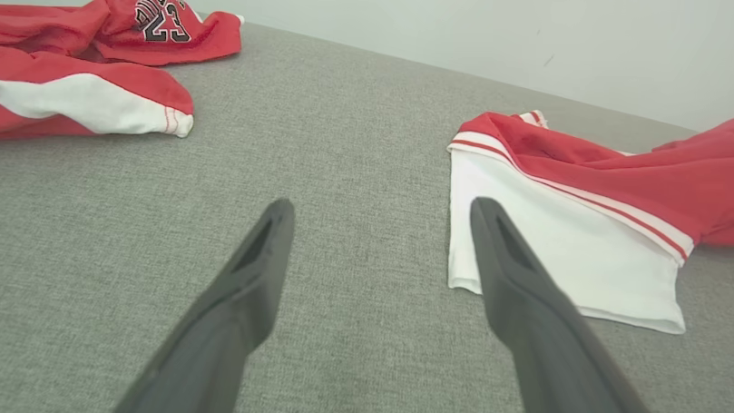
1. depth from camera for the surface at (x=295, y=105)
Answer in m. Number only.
0.323
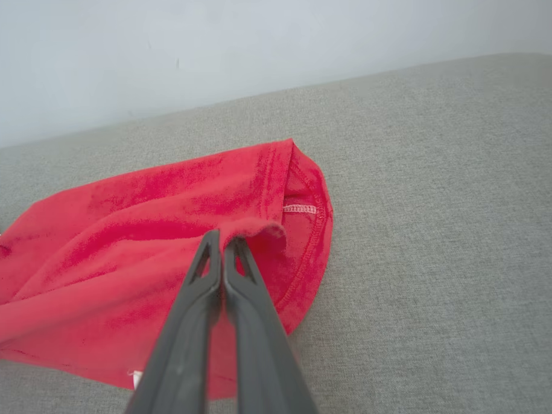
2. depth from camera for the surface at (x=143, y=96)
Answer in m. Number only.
0.507
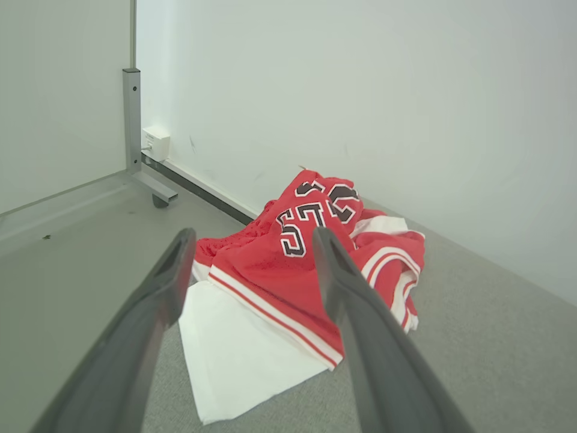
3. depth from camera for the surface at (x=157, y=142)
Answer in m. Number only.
0.953
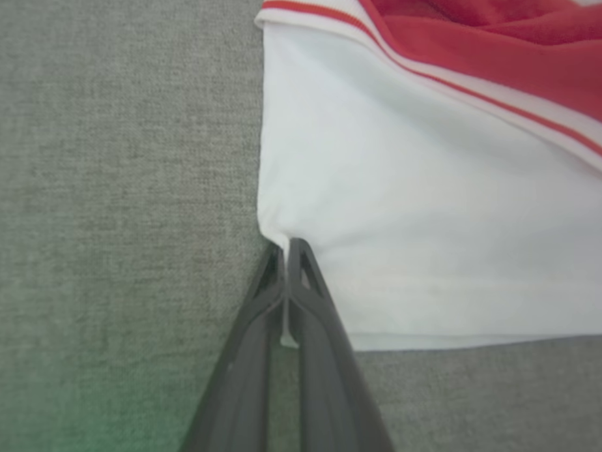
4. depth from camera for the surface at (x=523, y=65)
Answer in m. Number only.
0.111
